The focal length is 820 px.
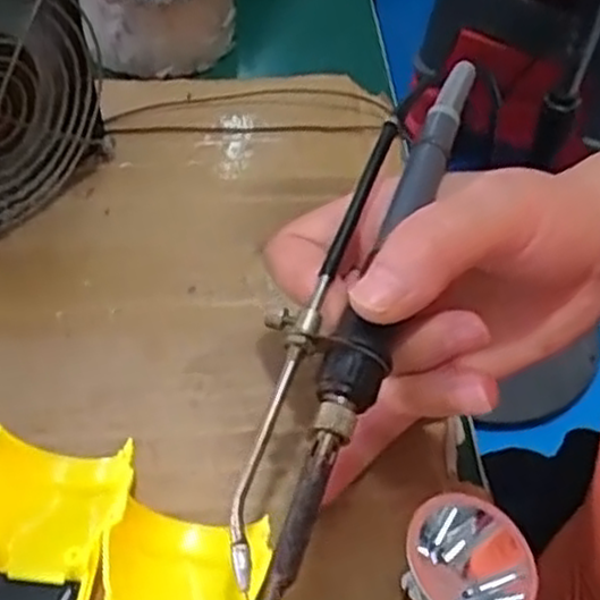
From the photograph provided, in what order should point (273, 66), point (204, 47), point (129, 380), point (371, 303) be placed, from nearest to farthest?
point (371, 303) < point (129, 380) < point (204, 47) < point (273, 66)

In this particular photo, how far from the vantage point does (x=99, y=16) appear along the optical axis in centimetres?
43.7

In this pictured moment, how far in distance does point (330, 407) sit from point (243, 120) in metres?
0.228

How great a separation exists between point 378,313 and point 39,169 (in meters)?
0.201

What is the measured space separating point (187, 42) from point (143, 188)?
100mm

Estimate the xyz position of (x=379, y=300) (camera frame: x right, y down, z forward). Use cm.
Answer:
(2.4, 0.0, 24.6)

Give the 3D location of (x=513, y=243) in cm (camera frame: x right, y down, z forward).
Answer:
(6.8, -1.8, 26.4)

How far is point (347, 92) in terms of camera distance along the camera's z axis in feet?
1.438

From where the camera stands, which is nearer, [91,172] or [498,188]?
[498,188]

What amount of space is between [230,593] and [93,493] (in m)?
0.061

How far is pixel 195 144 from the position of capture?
1.387ft

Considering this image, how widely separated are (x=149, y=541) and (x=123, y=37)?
275mm

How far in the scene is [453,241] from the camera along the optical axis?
252mm

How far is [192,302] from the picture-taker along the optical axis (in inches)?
14.14

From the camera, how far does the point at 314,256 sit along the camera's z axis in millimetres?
283

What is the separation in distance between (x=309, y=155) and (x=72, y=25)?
0.131 meters

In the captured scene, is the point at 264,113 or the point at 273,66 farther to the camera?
the point at 273,66

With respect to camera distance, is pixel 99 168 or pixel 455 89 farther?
pixel 99 168

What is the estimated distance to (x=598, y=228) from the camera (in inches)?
11.47

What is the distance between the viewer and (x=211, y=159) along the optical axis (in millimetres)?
417

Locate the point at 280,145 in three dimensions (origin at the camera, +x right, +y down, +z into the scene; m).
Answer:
(-0.010, -0.079, 0.423)

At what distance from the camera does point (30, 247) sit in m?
0.373

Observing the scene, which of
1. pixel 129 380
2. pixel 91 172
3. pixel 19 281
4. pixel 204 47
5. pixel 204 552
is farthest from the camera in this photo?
pixel 204 47
